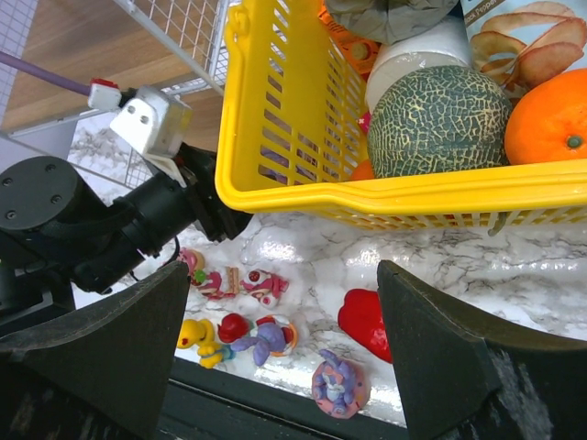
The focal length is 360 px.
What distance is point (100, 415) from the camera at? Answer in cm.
around 8.2 centimetres
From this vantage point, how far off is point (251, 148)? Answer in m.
around 0.263 metres
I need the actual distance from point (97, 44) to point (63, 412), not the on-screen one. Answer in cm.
around 36.4 centimetres
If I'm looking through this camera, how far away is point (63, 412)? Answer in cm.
around 7.0 centimetres
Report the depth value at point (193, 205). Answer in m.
around 0.317 metres
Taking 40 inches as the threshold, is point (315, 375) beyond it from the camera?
no
